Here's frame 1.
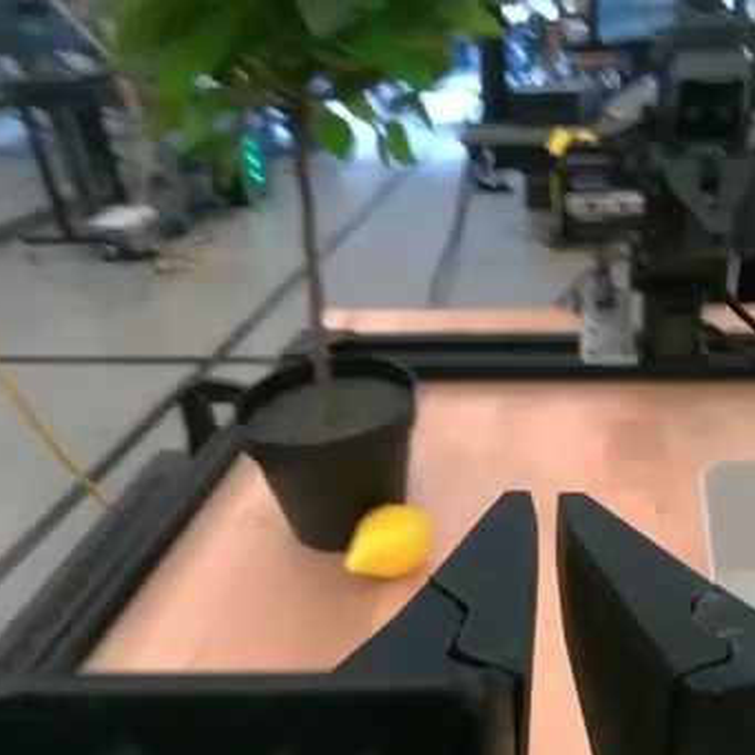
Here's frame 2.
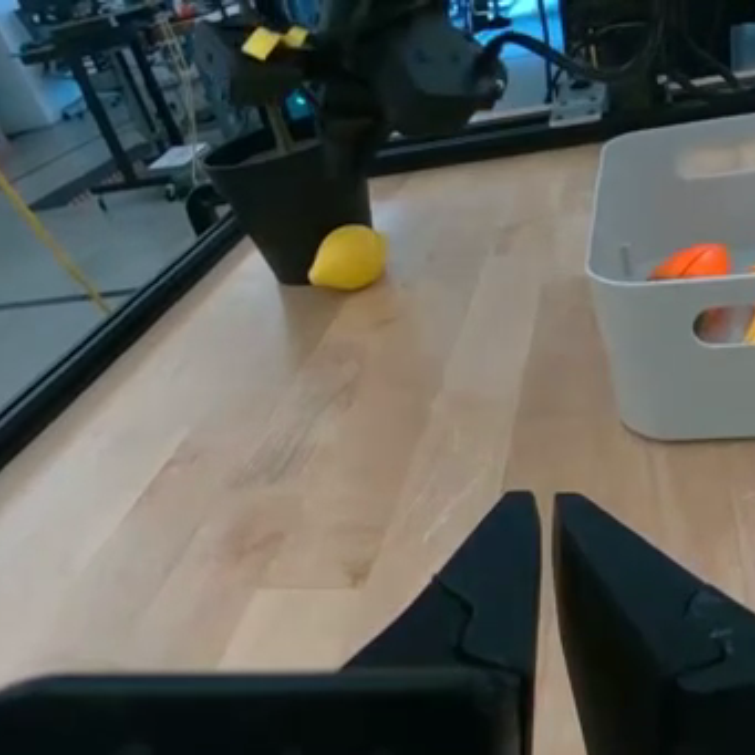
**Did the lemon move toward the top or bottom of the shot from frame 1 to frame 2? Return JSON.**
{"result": "top"}

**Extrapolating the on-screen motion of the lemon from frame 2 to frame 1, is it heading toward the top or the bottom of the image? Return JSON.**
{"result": "the bottom"}

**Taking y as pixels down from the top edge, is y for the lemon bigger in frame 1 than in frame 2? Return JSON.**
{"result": "yes"}

